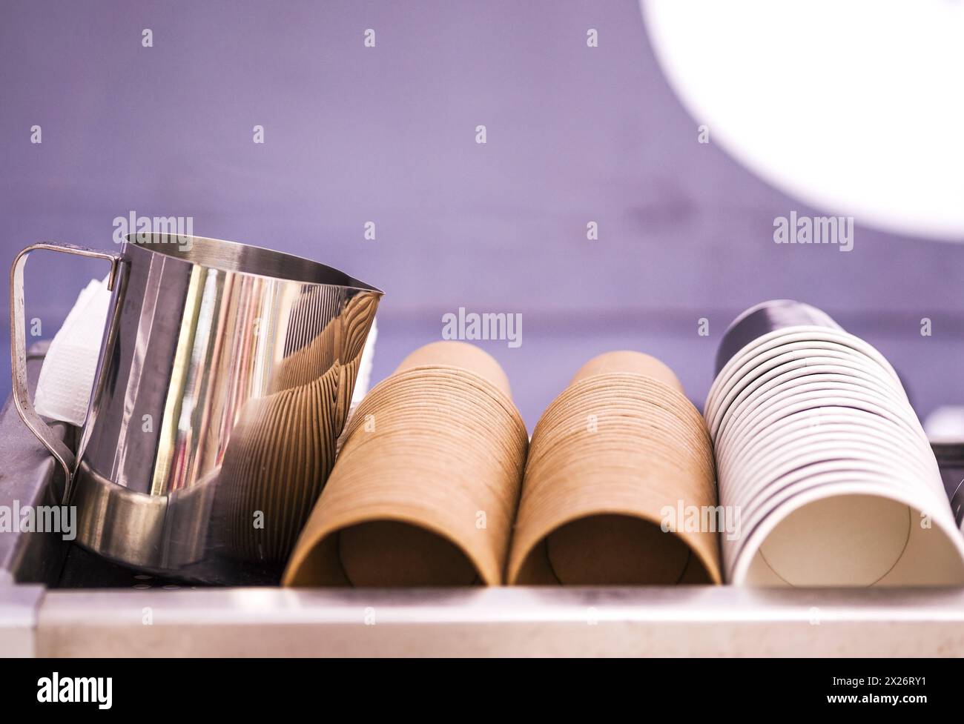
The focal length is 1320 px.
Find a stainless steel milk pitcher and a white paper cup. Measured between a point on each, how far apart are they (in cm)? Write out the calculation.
Stainless steel milk pitcher: at (208, 404), depth ≈ 46.5 cm
White paper cup: at (784, 398), depth ≈ 49.3 cm
Offset across the image ≈ 20.9 cm
Depth offset = 49.3 - 46.5 = 2.8 cm
Distance = √(offset across the image² + depth offset²) = √(20.9² + 2.8²) = 21.1 cm
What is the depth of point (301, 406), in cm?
48.1
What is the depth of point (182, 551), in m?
0.471
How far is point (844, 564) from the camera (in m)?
0.480
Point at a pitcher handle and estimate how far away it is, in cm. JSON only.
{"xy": [21, 351], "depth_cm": 48.7}
